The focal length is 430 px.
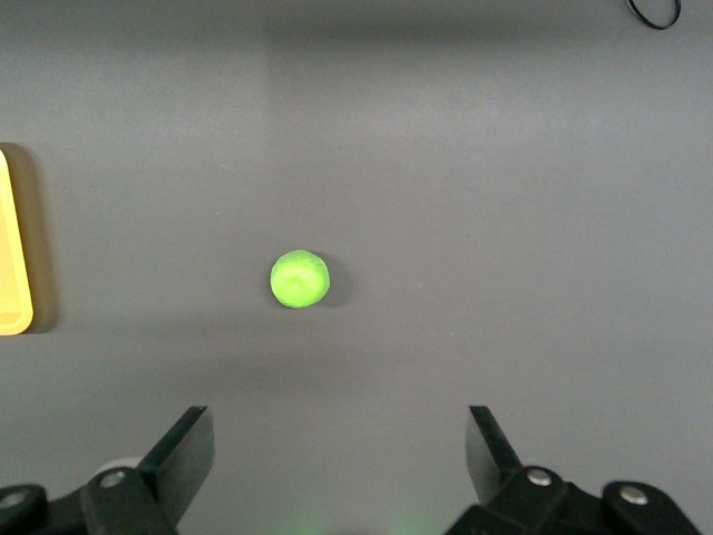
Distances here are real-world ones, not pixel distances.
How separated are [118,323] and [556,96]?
0.676 meters

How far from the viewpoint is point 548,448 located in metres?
0.652

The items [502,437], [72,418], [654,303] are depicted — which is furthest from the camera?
[72,418]

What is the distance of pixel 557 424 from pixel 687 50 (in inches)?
20.99

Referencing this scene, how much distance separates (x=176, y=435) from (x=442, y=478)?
0.628 m

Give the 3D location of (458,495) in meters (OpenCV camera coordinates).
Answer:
(0.155, 0.353, 0.669)

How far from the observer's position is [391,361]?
2.052 ft

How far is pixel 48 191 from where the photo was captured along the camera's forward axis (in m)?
0.579

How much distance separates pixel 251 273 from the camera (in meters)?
0.601

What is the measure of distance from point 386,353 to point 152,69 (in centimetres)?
49.1

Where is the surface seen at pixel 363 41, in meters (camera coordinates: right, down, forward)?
(0.006, -0.287, 0.542)

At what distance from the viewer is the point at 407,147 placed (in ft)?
1.859

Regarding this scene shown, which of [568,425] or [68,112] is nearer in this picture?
[68,112]

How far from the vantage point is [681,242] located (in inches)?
23.20

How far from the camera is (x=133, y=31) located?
0.540 meters

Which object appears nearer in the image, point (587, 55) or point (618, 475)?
point (587, 55)

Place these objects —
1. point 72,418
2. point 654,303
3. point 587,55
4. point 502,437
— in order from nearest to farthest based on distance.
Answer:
point 502,437 → point 587,55 → point 654,303 → point 72,418

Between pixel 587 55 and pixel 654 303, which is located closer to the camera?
pixel 587 55

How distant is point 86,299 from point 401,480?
1.768 ft

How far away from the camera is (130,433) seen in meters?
0.649

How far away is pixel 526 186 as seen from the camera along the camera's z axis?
0.576 metres

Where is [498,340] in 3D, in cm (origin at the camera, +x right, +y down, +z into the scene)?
(20.0, 10.2, 61.8)

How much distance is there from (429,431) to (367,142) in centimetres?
43.0
